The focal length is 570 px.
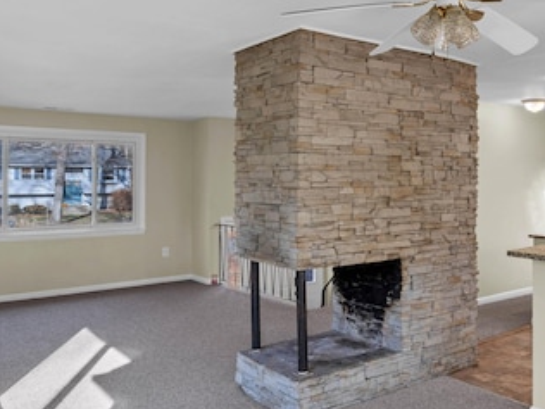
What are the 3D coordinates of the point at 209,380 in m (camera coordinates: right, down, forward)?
(-0.41, 1.23, 4.21)

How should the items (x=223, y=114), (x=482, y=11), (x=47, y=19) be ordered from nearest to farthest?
(x=482, y=11), (x=47, y=19), (x=223, y=114)

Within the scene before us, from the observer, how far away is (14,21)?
333 centimetres

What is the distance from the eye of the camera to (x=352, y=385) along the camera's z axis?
11.7 feet

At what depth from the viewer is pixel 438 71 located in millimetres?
3832

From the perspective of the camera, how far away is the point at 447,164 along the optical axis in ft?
12.9

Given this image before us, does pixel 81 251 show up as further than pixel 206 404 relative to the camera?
Yes

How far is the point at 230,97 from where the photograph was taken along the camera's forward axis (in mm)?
5873

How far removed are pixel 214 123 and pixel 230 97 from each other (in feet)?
5.98

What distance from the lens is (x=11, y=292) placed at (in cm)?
727

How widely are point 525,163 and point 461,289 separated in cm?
287

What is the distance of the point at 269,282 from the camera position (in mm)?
7036

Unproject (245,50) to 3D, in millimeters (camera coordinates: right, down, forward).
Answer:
(-159, -1008, 3765)

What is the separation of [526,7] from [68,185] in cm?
626

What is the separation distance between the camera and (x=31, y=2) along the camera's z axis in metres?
2.97

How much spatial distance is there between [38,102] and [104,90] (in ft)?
4.35

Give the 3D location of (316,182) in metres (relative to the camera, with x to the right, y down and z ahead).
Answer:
(0.27, -0.13, 3.34)

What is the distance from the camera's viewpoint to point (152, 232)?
805 cm

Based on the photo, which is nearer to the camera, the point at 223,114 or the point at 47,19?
the point at 47,19

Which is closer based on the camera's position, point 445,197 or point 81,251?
point 445,197

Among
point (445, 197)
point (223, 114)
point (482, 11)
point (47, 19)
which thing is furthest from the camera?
point (223, 114)

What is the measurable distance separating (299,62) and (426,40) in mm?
1189

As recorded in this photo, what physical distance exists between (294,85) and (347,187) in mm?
691
